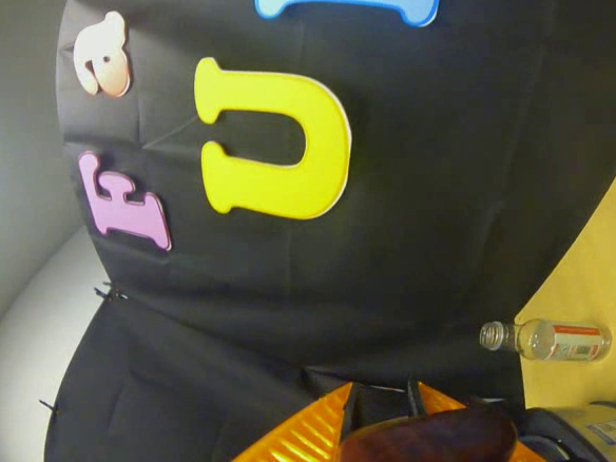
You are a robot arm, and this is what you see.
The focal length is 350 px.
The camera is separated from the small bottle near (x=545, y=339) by 31.6 centimetres.
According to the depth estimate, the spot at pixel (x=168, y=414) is 79.6 centimetres from the camera.
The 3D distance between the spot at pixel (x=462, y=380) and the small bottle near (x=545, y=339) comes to 41.9 centimetres.
